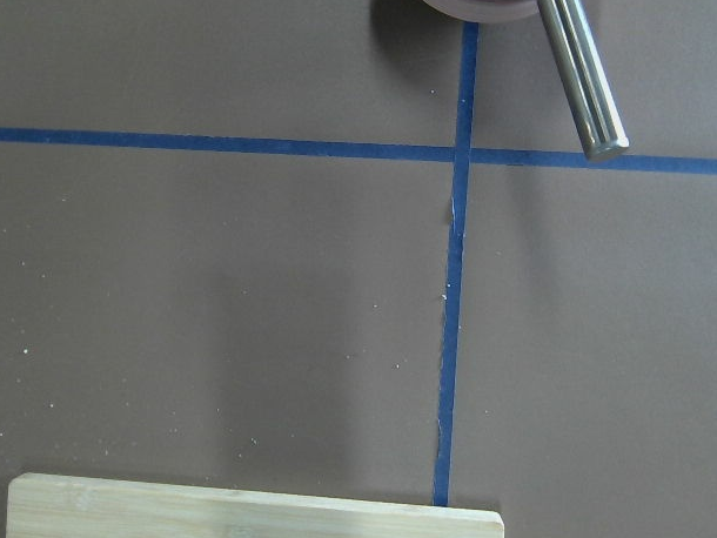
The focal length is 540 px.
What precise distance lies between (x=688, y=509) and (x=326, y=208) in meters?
0.308

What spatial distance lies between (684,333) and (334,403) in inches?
9.20

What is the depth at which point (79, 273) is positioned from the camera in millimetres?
383

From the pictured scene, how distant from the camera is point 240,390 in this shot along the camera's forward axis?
37.4 centimetres

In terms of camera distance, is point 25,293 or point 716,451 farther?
point 25,293

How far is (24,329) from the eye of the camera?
1.269 feet

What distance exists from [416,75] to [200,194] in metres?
0.167

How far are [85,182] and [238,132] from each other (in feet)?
0.374

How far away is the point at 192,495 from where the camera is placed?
0.364 m

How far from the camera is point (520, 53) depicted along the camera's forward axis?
1.170ft

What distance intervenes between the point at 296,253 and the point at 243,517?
7.02 inches

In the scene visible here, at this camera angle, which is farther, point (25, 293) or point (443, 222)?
point (25, 293)

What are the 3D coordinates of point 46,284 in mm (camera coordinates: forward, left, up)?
(385, 220, -11)

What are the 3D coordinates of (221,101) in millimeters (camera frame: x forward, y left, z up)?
(373, 94, 115)

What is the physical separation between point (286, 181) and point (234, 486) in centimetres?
21.2

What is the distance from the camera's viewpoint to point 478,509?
0.361 metres

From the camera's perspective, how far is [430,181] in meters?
0.362

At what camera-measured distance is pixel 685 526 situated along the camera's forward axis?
1.149 ft

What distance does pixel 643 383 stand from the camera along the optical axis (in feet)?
1.154

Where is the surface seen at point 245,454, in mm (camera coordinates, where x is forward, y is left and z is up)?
(374, 78, -127)
